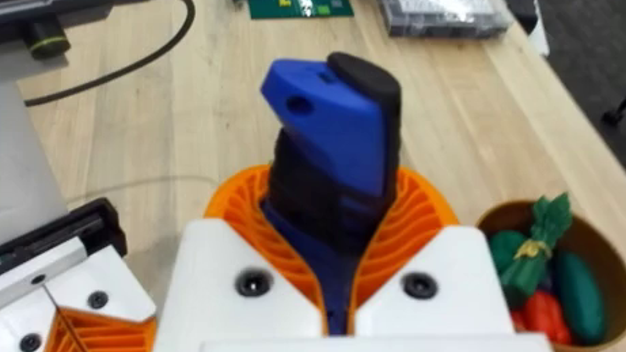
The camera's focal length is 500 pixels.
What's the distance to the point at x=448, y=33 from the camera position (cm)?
It's roughly 75.4 centimeters from the lens.

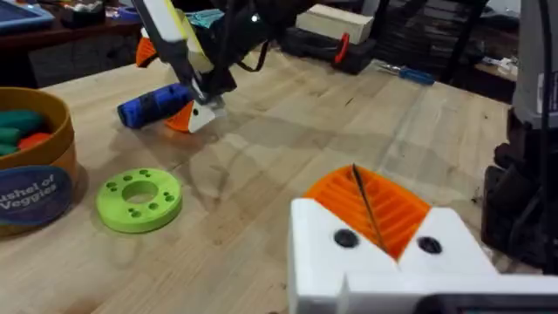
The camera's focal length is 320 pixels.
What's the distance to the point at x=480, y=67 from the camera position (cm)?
It's roughly 179.8 centimeters from the lens.

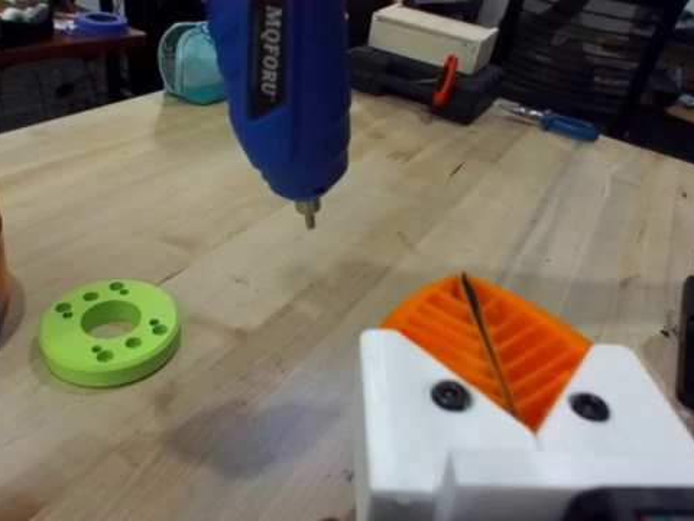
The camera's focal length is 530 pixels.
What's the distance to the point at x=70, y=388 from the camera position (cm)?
It's roughly 33.6 centimeters from the lens.

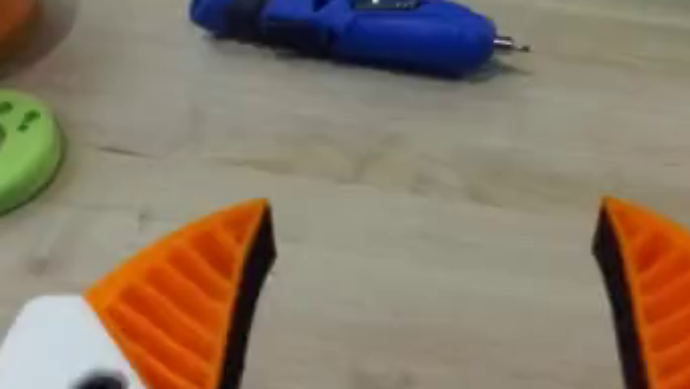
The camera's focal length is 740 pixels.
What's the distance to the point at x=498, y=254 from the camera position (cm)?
It's roughly 35.6 centimeters from the lens.

